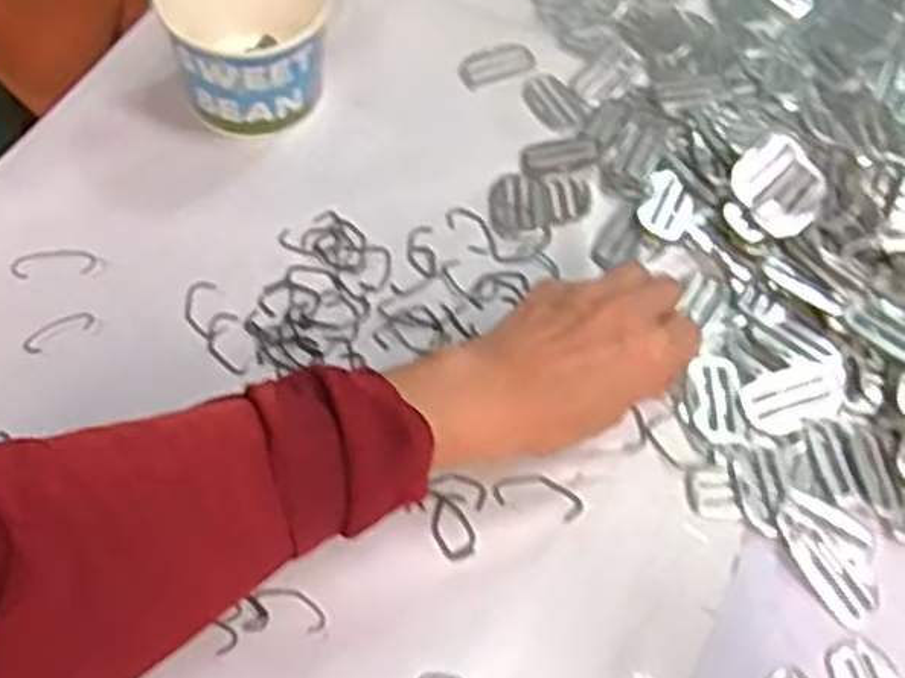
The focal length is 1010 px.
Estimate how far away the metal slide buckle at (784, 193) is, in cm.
54.6
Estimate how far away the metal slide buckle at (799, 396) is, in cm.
50.7
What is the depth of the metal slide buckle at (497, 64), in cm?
62.7
